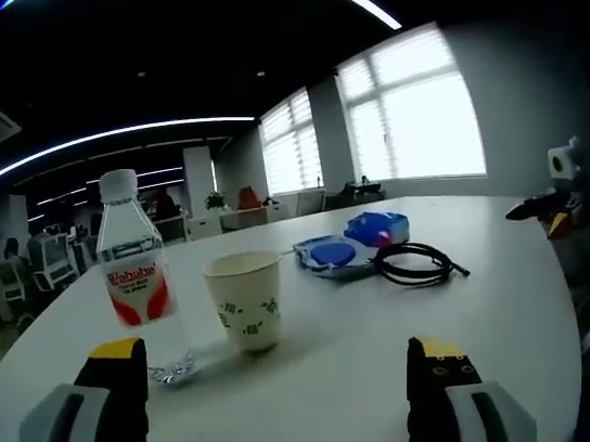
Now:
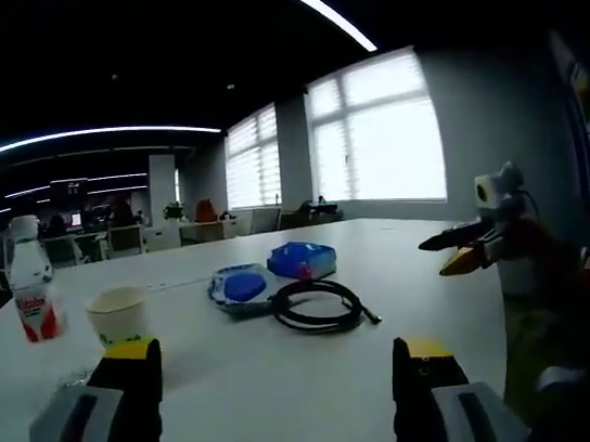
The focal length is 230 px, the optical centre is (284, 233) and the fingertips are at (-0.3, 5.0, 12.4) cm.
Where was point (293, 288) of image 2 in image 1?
[385, 251]
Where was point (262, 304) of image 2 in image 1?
[363, 267]
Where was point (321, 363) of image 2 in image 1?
[436, 312]
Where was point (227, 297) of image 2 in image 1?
[324, 263]
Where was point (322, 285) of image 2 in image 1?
[410, 247]
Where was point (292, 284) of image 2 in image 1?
[383, 248]
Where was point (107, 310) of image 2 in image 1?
[240, 272]
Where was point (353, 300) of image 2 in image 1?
[441, 258]
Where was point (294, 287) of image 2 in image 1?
[386, 250]
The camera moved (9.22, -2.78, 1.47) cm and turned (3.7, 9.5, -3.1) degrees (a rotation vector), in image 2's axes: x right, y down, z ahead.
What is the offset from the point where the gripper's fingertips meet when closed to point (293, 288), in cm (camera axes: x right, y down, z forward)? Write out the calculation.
Match in image 1: (385, 251)
Lens distortion: too large to triangulate
Estimated depth ≈ 36.4 cm
Right of the camera ≈ 1.4 cm
Down from the camera ≈ 8.9 cm
Offset = (right, down, depth) − fingertips = (1.4, 8.9, 36.4) − (-0.3, 5.0, 12.4) = (1.7, 3.9, 24.0) cm
Between the fingers? no
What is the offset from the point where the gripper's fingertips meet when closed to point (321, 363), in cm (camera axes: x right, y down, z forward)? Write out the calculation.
Match in image 1: (436, 312)
Lens distortion: too large to triangulate
Estimated depth ≈ 20.5 cm
Right of the camera ≈ 3.7 cm
Down from the camera ≈ 13.2 cm
Offset = (right, down, depth) − fingertips = (3.7, 13.2, 20.5) − (-0.3, 5.0, 12.4) = (4.0, 8.2, 8.1) cm
Between the fingers? no
